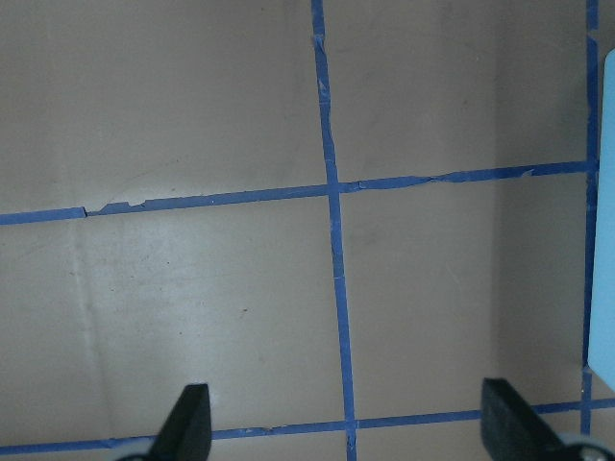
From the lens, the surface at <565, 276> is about 0.424 m away.
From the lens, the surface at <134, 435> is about 0.455 m away.
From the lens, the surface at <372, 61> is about 0.390 m away.
